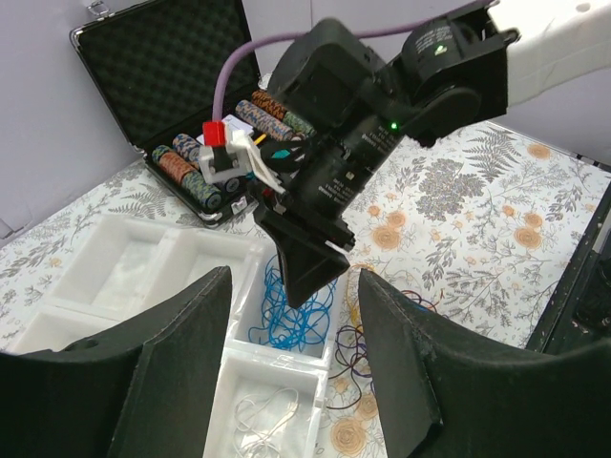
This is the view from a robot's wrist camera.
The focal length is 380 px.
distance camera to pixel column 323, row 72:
265 millimetres
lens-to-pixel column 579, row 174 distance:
657 millimetres
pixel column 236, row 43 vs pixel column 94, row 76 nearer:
Pixel column 94, row 76
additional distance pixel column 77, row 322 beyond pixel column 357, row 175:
119 millimetres
